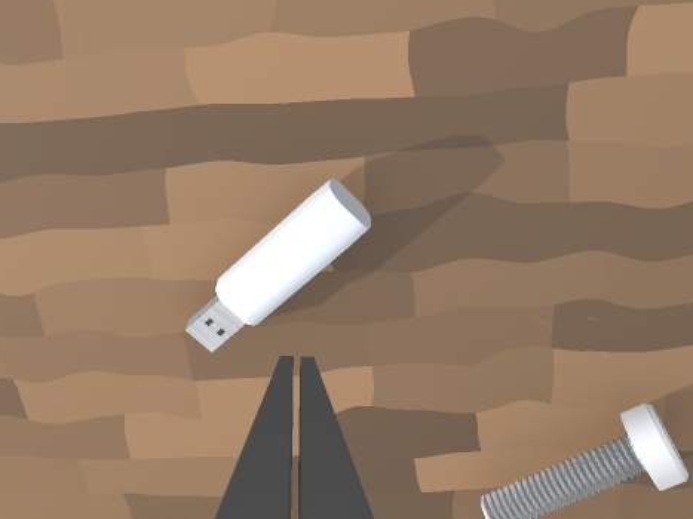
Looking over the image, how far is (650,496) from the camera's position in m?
0.214

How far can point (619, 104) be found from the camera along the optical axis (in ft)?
0.558

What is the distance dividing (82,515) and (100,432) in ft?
0.098

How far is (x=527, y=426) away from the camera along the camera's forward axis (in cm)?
20.6

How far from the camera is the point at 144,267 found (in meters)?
0.189

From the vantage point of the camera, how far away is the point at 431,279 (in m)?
0.189

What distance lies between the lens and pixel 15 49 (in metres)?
0.168

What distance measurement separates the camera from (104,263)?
0.620 ft

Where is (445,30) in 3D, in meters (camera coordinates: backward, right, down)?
(-0.165, 0.019, -0.044)

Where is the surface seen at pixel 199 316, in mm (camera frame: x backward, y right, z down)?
(-185, -32, 13)

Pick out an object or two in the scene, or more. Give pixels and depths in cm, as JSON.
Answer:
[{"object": "plug", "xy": [281, 263], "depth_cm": 17.6}, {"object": "bolt", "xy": [591, 472], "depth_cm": 19.6}]

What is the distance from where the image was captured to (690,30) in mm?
164

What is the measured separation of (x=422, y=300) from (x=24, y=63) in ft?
0.320
